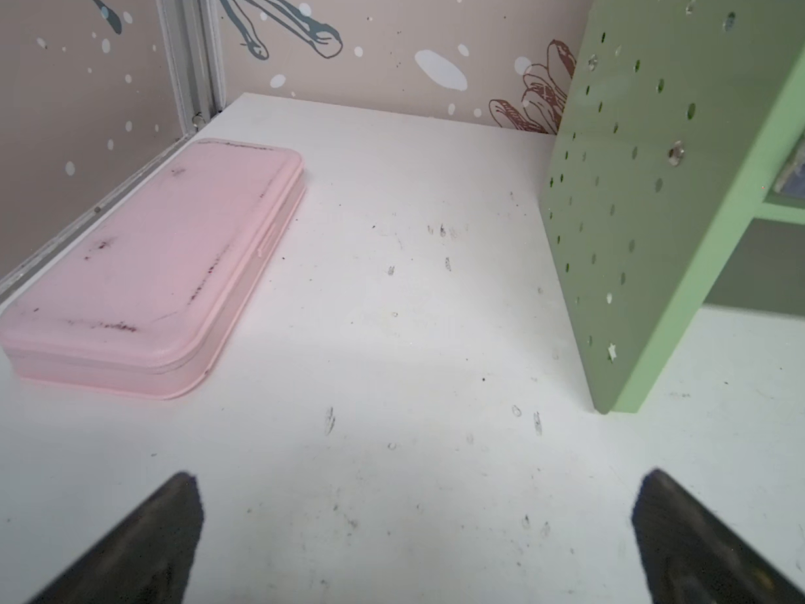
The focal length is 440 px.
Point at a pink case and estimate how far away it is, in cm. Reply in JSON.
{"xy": [124, 323], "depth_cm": 19.8}
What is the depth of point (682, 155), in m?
0.17
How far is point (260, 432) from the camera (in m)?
0.20
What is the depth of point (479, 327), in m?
0.26
